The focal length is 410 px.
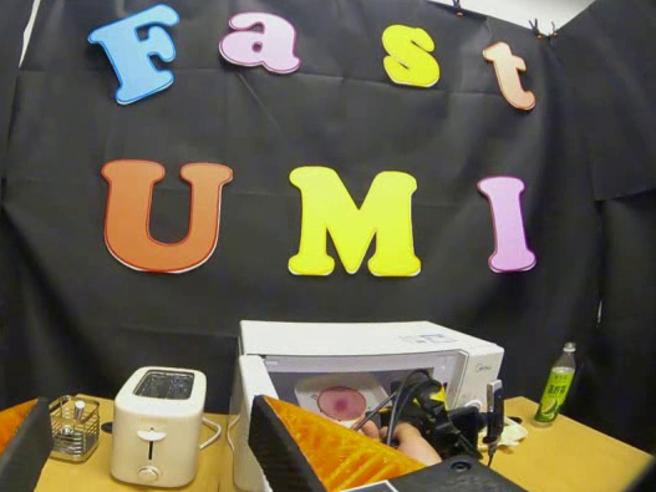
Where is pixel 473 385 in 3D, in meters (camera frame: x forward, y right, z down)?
(0.540, 0.238, 0.225)

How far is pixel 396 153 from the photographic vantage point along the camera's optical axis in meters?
1.008

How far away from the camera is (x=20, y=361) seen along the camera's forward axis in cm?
68.8

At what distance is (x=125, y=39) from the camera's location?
0.819 metres

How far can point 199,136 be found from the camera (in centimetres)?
87.4

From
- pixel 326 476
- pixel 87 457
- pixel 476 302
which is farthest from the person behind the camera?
pixel 476 302

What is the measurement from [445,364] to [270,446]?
49.1 centimetres

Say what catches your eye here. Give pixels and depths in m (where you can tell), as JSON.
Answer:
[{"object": "white toaster", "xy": [157, 409], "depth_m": 0.417}, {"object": "green bottle", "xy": [557, 381]}, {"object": "small wire holder", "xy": [76, 426]}, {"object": "plate", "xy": [340, 399], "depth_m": 0.526}, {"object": "microwave", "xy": [367, 345], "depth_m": 0.578}]

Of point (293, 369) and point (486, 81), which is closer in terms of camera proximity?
point (293, 369)

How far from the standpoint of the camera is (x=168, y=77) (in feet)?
2.816

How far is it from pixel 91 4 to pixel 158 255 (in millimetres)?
853

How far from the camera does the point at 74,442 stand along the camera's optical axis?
0.415m

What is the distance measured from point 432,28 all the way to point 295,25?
46.2cm

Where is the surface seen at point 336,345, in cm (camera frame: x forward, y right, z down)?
(57.2, 2.0, 16.2)

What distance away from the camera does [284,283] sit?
0.898 metres

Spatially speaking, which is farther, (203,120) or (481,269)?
(481,269)

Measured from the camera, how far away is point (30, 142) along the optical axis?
685 mm

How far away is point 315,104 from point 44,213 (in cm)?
73.4
